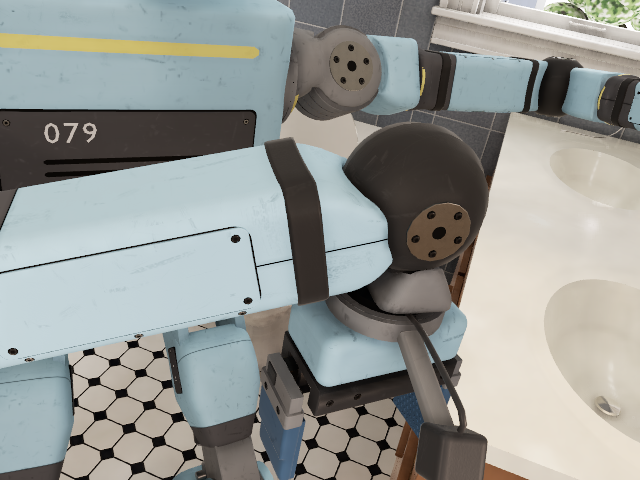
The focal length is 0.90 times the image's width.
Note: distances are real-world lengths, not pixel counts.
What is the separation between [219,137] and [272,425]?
0.44 meters

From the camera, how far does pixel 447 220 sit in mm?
270

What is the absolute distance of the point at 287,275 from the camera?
0.27 m

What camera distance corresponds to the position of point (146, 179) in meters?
0.27

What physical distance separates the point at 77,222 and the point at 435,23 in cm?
193.7

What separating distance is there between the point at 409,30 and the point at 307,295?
1.93 meters

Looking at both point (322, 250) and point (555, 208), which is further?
point (555, 208)

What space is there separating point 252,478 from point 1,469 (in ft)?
1.31

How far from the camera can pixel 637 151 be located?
1.85 m

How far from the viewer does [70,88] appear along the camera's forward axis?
24.07 inches

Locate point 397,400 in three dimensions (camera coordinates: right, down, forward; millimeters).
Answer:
(57, 117, 423)

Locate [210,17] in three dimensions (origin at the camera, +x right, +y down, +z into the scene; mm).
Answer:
(-120, -243, 633)

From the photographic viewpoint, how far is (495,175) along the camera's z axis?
1.48 m

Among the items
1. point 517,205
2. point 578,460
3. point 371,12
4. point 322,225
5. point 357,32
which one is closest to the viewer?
point 322,225

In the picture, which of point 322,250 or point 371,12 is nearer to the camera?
point 322,250

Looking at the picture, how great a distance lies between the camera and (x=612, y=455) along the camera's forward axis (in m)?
0.73

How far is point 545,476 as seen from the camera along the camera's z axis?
701mm

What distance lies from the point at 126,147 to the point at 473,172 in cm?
49.7

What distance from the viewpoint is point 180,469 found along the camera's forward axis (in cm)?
163.1

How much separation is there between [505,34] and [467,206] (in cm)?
183.5

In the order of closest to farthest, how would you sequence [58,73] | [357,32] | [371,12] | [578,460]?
[58,73] → [578,460] → [357,32] → [371,12]

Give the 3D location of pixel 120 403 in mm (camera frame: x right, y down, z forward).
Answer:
(-618, 507, 1795)

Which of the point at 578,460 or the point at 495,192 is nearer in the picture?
the point at 578,460
